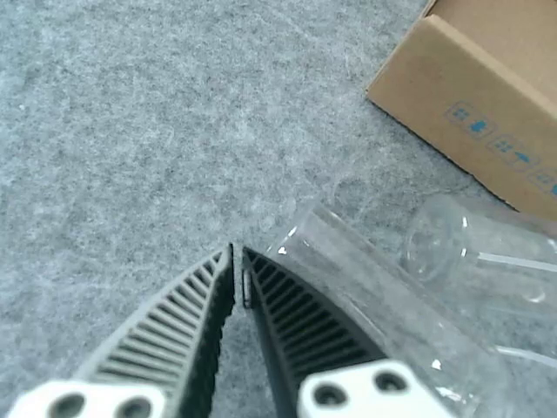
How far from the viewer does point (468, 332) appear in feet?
0.48

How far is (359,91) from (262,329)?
0.380 feet

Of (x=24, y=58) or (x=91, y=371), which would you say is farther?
(x=24, y=58)

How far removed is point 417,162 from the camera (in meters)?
0.17

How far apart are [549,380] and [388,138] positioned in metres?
0.12

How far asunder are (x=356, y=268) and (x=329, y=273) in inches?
0.41

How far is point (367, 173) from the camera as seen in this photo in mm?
162

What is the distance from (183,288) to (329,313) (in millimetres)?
40

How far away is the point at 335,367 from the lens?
8.2 centimetres

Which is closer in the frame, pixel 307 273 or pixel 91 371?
pixel 91 371

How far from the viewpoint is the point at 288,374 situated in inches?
3.18

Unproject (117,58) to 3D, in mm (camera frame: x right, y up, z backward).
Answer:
(-65, 62, -159)

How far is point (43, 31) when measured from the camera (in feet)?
0.52

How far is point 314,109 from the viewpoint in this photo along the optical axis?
166mm

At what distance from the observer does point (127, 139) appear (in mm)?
151

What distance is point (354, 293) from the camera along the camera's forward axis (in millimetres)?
142

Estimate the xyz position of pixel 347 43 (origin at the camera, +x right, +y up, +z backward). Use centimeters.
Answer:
(3.1, 7.6, -17.7)

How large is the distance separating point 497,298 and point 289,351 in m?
0.10

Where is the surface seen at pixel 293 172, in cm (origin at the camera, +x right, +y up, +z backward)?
(0.6, 1.6, -15.7)

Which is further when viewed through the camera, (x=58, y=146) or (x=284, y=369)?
(x=58, y=146)

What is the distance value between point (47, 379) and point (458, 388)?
0.14m
